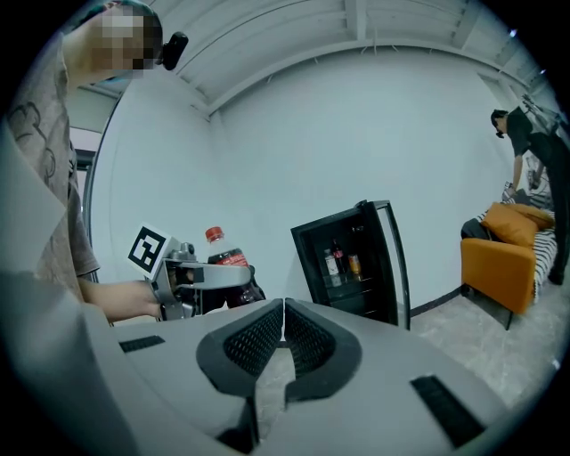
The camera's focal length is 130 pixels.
- 3D dist the fridge located at (352, 261) to the held bottle located at (234, 257): 31.4 inches
- nearest pick (the fridge located at (352, 261), the spot at (263, 162)): The fridge located at (352, 261)
- sensor-to-held bottle located at (234, 257) distance: 7.6 inches
- measured depth of the spot at (283, 176): 43.6 inches
- distance camera to the spot at (360, 295): 31.6 inches
- farther target (the spot at (185, 297), the spot at (337, 172)): The spot at (337, 172)
- depth diff the spot at (255, 134) - the spot at (365, 165): 10.0 inches
